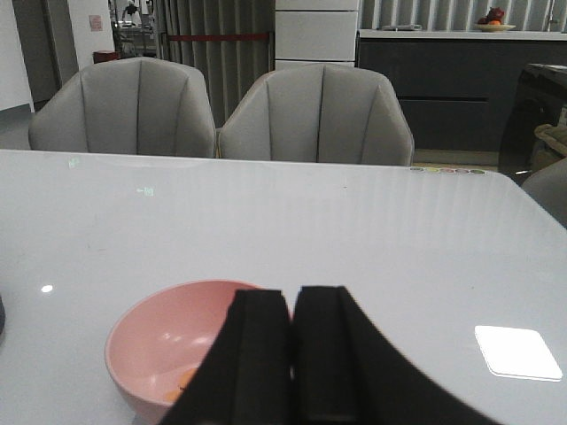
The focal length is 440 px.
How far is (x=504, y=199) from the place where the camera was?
71.4cm

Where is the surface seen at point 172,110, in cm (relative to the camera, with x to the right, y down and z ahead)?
(-29.0, -24.6, 116.7)

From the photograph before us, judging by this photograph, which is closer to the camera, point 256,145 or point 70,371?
point 70,371

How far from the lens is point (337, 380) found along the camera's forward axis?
7.8 centimetres

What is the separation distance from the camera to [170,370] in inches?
13.69

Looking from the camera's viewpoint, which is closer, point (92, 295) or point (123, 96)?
point (92, 295)

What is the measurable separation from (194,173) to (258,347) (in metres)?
0.765

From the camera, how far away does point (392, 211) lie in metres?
0.670

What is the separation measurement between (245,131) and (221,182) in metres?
0.361

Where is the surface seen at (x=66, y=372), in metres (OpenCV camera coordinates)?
(-0.175, 0.139, 0.361)

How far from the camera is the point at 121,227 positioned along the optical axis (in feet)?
2.001

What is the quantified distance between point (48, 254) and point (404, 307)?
0.425 metres

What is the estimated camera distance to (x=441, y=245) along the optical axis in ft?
1.865

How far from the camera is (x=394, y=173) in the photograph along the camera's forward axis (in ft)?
2.713

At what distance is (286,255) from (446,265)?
0.191 m

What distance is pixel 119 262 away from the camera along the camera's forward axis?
523 millimetres

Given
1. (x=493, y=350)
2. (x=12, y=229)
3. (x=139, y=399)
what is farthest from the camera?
(x=12, y=229)

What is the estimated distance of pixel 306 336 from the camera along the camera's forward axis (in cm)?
9.0

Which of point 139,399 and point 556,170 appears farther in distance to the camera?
point 556,170

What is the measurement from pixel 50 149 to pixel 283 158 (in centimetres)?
60.0

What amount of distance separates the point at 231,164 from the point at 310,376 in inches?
32.22

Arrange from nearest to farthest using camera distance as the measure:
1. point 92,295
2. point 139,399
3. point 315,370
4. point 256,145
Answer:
point 315,370
point 139,399
point 92,295
point 256,145

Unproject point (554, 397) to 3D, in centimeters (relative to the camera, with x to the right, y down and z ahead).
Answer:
(21.2, 15.2, 34.0)
